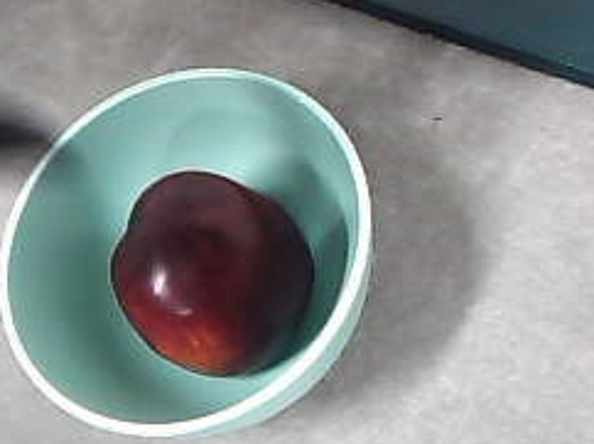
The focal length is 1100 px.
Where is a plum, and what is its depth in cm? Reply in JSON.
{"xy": [214, 271], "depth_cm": 31.9}
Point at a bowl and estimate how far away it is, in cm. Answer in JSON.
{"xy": [62, 241], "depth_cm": 37.9}
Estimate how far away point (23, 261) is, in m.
0.369
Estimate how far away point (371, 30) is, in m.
0.401
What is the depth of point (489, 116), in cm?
37.2
